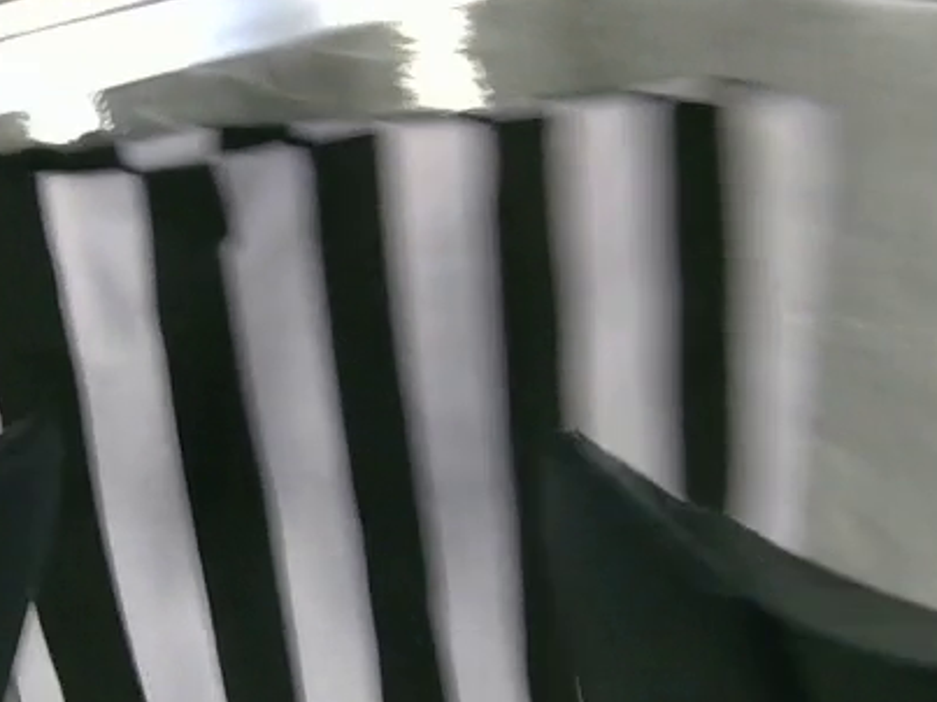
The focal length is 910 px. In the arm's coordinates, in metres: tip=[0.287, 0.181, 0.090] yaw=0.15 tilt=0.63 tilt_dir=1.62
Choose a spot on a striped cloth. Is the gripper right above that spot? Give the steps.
Striped cloth: at (303, 342)
Spot straight below the gripper: (290, 330)
Offset right in the picture ≈ 0.004 m
Offset up in the picture ≈ -0.004 m
Picture right, in the arm's axes = (cos(yaw), sin(yaw)) = (cos(0.15), sin(0.15)) = (0.989, 0.149)
Picture up, in the arm's axes = (-sin(yaw), cos(yaw)) = (-0.149, 0.989)
Move = offset right × picture right + offset up × picture up = 0.004 × (0.989, 0.149) + (-0.004) × (-0.149, 0.989) = (0.005, -0.003) m
Goal = tip + move = (0.287, 0.181) + (0.005, -0.003) = (0.292, 0.178) m
Distance to move = √(0.005² + (-0.003)²) = 0.006 m
Lined up (within 0.02 m)? 0.006 < 0.02, so yes
